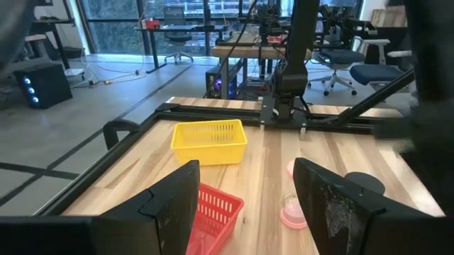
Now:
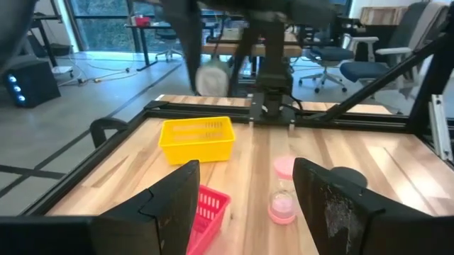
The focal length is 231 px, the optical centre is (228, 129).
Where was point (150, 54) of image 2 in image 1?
[159, 56]
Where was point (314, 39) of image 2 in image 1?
[324, 41]
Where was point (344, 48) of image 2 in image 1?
[354, 51]
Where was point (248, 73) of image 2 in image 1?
[257, 75]
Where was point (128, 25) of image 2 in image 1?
[139, 28]
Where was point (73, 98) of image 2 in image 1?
[84, 99]
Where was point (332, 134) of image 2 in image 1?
[344, 138]
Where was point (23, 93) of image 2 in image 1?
[37, 95]
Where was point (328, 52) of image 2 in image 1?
[338, 54]
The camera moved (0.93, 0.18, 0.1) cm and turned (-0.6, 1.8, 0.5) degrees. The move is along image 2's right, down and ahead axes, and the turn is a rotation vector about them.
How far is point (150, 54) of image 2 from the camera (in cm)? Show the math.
Same point in image 1: (159, 56)
Lens distortion: small
With the camera's turn undone = (159, 56) rotated by (0.6, -1.8, -0.5) degrees = (150, 53)
Disparity in y = 53 - 54 = -1 px, too small to triangulate
Depth ~ 481.3 cm
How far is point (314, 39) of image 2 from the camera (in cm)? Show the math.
Same point in image 1: (324, 41)
Lens distortion: small
With the camera's turn undone = (324, 41) rotated by (0.6, -1.8, -0.5) degrees = (315, 39)
Disparity in x = 315 - 314 = 1 px, too small to triangulate
Depth ~ 205.0 cm
